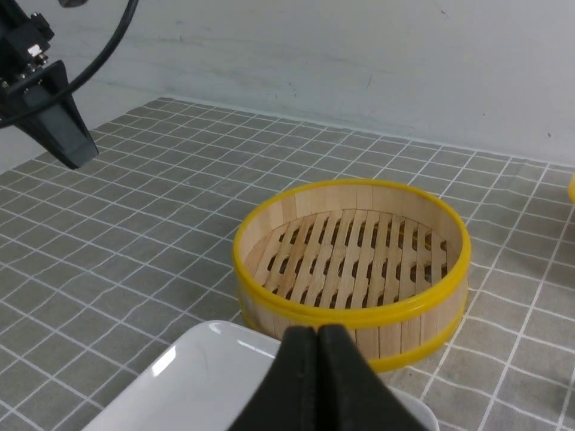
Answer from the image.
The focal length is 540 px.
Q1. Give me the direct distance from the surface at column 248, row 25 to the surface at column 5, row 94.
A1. Between the surface at column 248, row 25 and the surface at column 5, row 94, the distance is 547 mm.

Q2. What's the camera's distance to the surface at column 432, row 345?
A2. The surface at column 432, row 345 sits 441 mm from the camera.

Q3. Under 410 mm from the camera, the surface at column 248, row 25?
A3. no

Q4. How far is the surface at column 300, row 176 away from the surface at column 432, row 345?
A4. From the surface at column 300, row 176 to the surface at column 432, row 345 it is 346 mm.

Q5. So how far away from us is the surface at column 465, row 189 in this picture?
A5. The surface at column 465, row 189 lies at roughly 659 mm from the camera.

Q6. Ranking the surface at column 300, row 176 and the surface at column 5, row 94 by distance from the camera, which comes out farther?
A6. Of the two, the surface at column 300, row 176 and the surface at column 5, row 94, the farther is the surface at column 300, row 176.

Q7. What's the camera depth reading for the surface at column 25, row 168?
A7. The estimated depth of the surface at column 25, row 168 from the camera is 830 mm.

